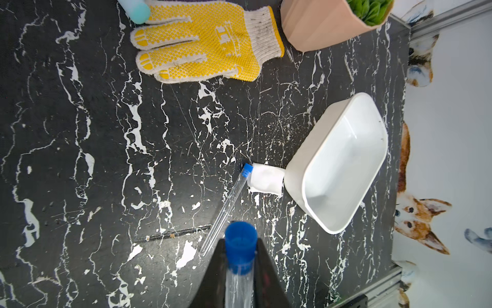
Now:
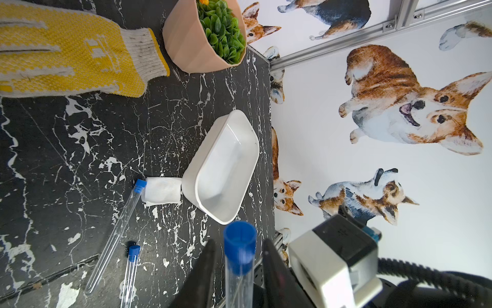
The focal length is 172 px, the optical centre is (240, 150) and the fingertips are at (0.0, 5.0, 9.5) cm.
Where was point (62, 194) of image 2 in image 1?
[191, 166]
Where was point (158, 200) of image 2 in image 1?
[261, 188]
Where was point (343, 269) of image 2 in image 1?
out of view
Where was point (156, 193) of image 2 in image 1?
[260, 180]
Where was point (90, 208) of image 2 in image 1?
[208, 182]
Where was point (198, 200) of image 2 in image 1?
[304, 198]
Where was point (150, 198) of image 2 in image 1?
[254, 184]
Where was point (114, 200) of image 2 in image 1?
[225, 180]
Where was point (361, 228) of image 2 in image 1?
out of view
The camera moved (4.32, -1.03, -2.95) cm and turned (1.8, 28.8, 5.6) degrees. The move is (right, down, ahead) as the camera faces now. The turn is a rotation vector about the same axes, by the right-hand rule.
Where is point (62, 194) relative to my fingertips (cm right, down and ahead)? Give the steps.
Same point in image 1: (191, 166)
Lens distortion: small
Corrected for the turn = (191, 166) rotated by (-1.8, -28.8, -5.6) degrees = (73, 190)
Parallax in x = 73 - 62 = 11 px
Pixels from centre = 73 - 240 = -167 px
Depth = (focal length * move right - pixels from centre * move ahead) / parallax = (172 * 4.32 - (-167) * (-2.95)) / 11 = (743.04 - 492.65) / 11 = 250.39 / 11 = 22.8 cm
Right of the camera: about -23.7 cm
Down from the camera: about 5.4 cm
Offset = (right, down, depth) - fingertips = (-23.7, 5.4, 22.8) - (0.0, 5.0, 9.5) = (-23.7, 0.4, 13.3) cm
Between the fingers? no
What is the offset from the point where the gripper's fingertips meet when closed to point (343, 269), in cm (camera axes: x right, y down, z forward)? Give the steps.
Same point in image 1: out of view, so can't triangulate
Estimated depth: about 9.5 cm
Right of the camera: about 5.7 cm
Down from the camera: about 6.1 cm
Offset = (right, down, depth) - fingertips = (5.7, 6.1, 9.5) - (0.0, 5.0, 9.5) = (5.7, 1.1, 0.0) cm
Between the fingers? no
